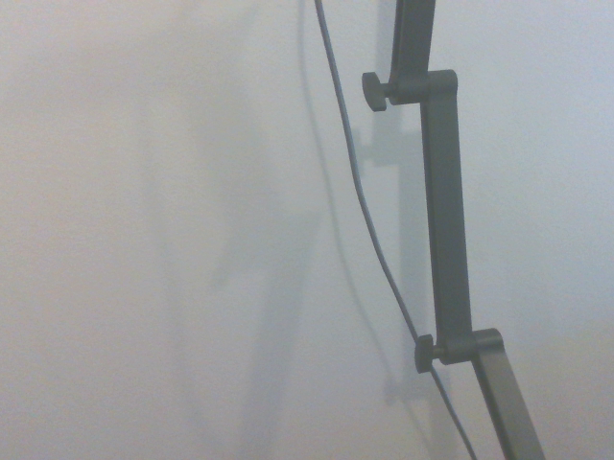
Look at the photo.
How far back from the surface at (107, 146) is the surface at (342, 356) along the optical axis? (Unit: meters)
Around 0.11 m.

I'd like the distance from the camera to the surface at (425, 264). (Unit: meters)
Around 0.66 m.

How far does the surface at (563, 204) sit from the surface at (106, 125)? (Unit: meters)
Around 0.51 m.

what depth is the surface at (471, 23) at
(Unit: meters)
Around 0.60 m.

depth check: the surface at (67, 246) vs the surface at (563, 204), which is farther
The surface at (563, 204).

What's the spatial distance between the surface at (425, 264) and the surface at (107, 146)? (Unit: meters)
Around 0.36 m.

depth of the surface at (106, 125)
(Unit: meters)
Around 0.56 m.

